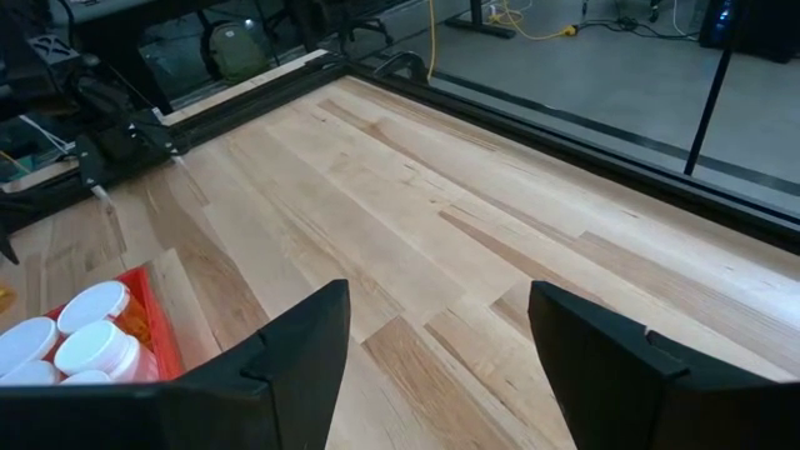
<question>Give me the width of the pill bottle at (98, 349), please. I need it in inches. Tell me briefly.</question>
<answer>The width of the pill bottle at (98, 349) is 1.3 in.</answer>
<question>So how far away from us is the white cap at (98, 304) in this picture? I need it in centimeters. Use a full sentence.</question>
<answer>The z-distance from the camera to the white cap at (98, 304) is 28.6 cm.</answer>
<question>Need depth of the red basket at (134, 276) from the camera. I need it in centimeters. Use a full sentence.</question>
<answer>The range from the camera to the red basket at (134, 276) is 32.3 cm.</answer>
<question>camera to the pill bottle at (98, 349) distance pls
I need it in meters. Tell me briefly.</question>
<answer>The depth of the pill bottle at (98, 349) is 0.250 m.</answer>
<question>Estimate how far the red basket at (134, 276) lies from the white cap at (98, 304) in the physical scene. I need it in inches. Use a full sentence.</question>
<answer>The estimated distance from the red basket at (134, 276) to the white cap at (98, 304) is 1.6 in.</answer>
